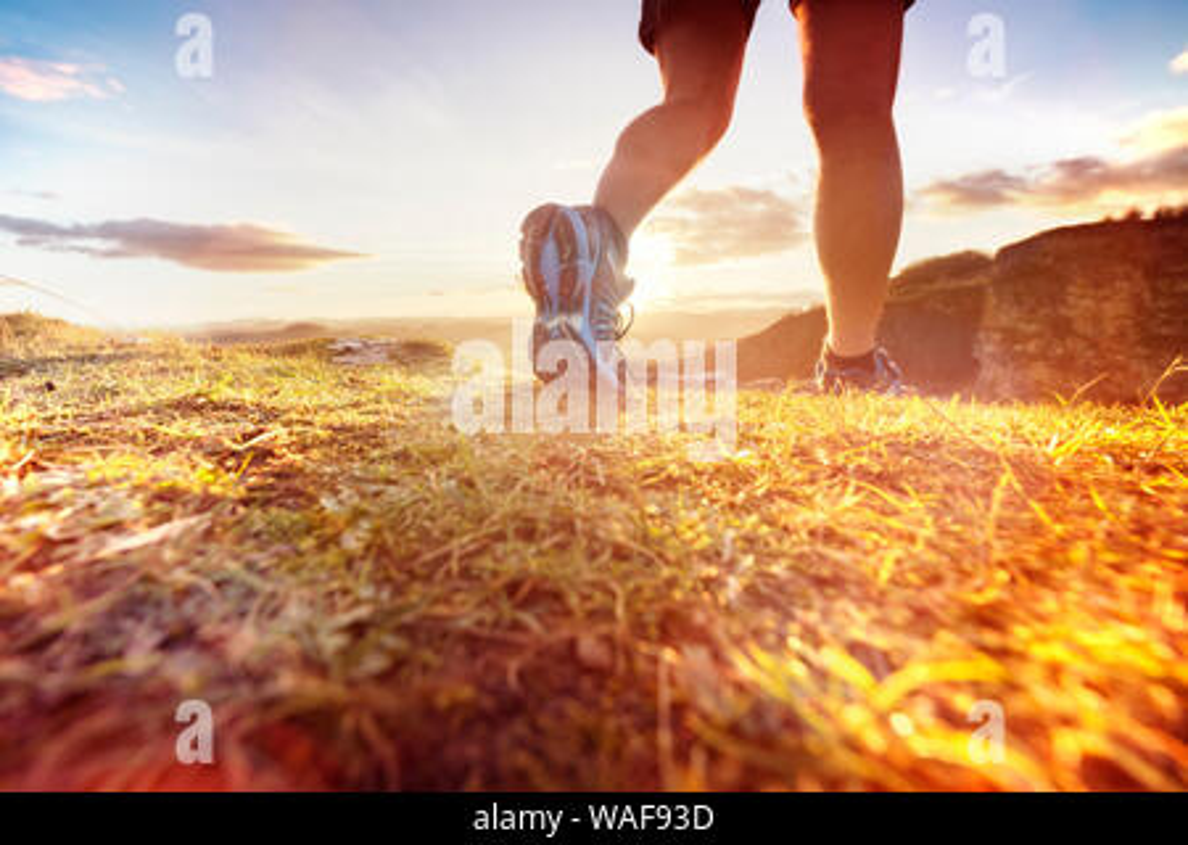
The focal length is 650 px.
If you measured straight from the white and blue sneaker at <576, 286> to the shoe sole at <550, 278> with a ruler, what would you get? The white and blue sneaker at <576, 286> and the shoe sole at <550, 278> are 0.040 m apart.
